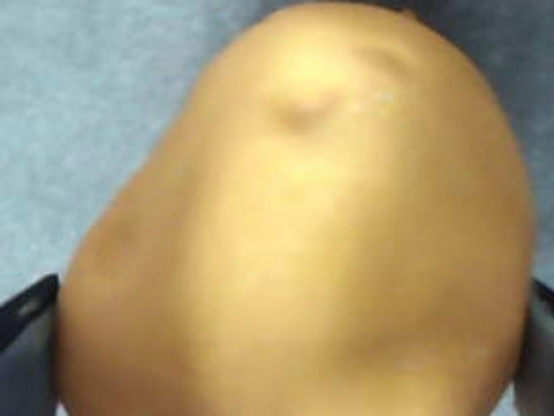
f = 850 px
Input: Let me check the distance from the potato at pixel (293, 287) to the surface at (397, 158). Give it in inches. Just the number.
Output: 0.8
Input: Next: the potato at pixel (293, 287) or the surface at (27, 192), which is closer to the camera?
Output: potato at pixel (293, 287)
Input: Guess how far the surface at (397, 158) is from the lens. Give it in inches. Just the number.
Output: 4.0
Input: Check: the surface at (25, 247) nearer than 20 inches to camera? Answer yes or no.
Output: yes
